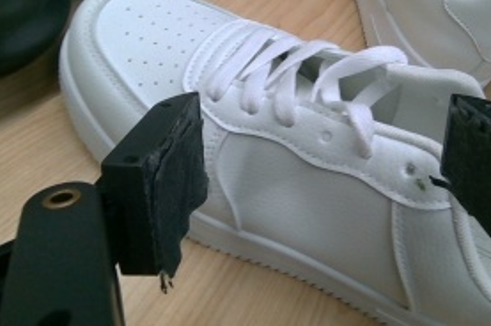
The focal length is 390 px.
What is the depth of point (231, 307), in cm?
17.9
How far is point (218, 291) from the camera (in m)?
0.181
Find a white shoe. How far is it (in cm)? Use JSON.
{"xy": [325, 206], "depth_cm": 15.1}
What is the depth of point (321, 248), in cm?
16.2
